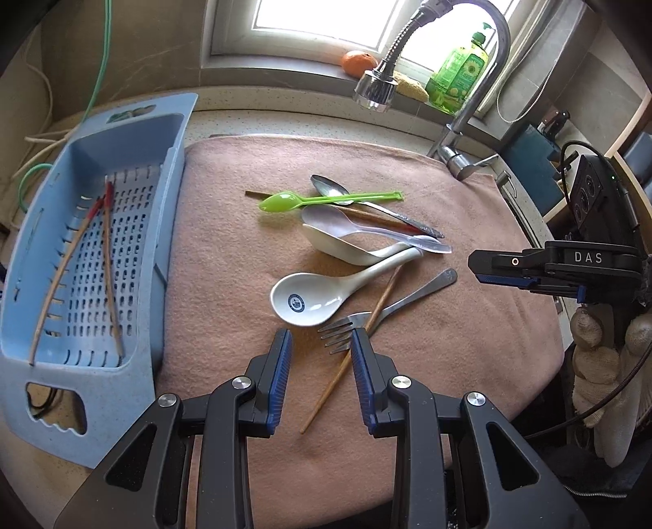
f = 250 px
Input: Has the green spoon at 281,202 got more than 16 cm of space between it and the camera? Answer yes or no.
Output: Yes
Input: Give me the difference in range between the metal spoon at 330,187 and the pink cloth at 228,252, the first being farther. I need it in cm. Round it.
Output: 6 cm
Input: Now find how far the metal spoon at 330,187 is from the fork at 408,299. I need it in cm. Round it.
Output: 14 cm
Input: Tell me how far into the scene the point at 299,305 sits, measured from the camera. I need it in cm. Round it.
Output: 19 cm
